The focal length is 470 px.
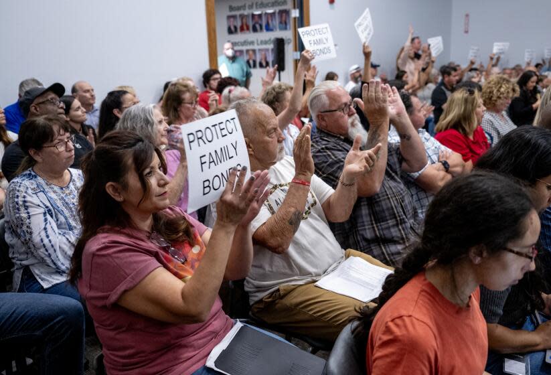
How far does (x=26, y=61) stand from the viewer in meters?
4.18

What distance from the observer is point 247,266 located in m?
1.73

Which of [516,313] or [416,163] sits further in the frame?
[416,163]

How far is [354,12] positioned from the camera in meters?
8.52

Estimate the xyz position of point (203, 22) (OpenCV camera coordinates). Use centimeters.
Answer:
(-87, -198, 565)

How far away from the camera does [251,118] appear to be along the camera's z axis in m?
2.15

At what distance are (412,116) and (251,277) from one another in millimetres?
1792

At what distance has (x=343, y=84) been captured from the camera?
27.5 ft

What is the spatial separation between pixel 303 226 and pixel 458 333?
40.0 inches

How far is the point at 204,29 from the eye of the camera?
5.68m

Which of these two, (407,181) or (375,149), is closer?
(375,149)

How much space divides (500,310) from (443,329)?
1.68 ft

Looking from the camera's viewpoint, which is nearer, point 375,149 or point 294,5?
point 375,149

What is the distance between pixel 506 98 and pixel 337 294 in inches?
140

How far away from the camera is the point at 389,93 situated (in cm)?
279

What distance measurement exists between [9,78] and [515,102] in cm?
601

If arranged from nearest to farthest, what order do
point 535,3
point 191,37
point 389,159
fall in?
1. point 389,159
2. point 191,37
3. point 535,3

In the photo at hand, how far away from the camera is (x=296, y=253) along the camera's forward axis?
2043 mm

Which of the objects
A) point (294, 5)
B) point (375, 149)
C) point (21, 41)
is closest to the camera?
point (375, 149)

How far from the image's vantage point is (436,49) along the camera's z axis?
802 centimetres

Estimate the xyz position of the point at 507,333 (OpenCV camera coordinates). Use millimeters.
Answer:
(773, 485, 1564)

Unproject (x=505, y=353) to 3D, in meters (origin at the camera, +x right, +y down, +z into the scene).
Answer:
(0.77, 0.56, 1.58)

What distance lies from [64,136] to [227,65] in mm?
4578
